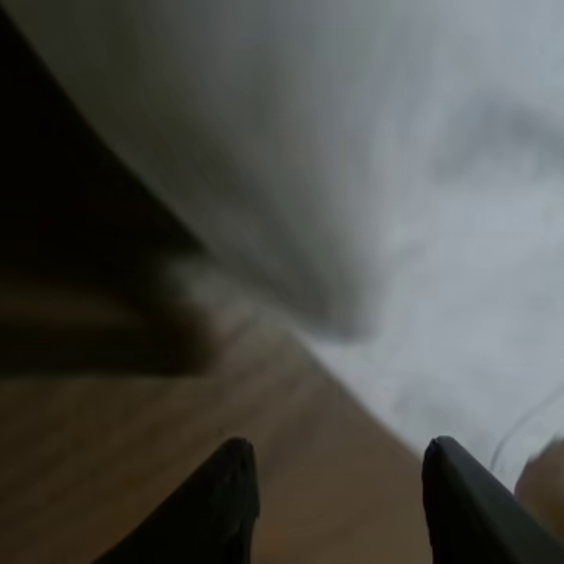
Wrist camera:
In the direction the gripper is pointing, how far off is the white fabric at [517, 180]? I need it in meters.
Around 0.035 m to go.
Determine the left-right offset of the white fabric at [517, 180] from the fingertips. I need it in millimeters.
About 38 mm right.
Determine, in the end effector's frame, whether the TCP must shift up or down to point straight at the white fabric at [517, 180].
It's up in the gripper's frame.
